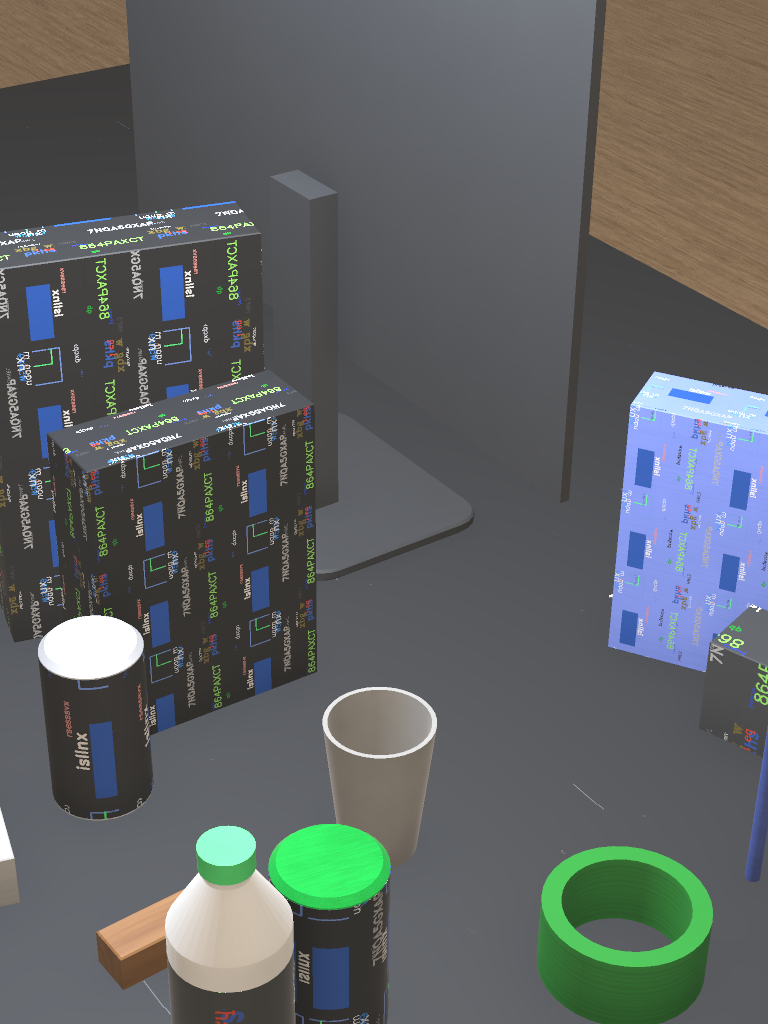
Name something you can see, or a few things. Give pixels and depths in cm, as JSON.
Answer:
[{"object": "bottle", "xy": [230, 939], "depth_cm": 93.9}, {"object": "box", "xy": [196, 538], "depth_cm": 122.6}]

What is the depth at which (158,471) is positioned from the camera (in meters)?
1.184

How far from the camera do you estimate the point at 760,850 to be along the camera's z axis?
3.787 ft

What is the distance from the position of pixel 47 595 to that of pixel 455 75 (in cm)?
47.6

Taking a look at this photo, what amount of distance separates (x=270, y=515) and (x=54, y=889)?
282 millimetres

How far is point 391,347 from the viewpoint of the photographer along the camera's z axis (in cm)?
139.2

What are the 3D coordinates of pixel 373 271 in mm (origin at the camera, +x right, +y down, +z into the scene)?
(-8, -178, 1381)

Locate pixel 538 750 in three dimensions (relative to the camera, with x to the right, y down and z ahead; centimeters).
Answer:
(10.6, 16.3, 127.6)

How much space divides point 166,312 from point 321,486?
27.5cm

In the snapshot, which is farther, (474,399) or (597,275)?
(597,275)

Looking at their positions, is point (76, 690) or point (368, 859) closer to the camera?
point (368, 859)

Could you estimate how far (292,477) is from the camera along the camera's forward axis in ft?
4.099

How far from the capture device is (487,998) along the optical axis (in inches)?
42.63

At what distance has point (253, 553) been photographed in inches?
49.63

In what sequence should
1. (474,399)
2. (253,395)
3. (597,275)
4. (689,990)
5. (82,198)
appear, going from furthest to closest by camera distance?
(82,198), (597,275), (474,399), (253,395), (689,990)

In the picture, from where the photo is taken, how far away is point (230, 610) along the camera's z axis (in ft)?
4.175

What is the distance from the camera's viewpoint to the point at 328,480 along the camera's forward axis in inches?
59.54

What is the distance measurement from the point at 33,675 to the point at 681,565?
470 mm
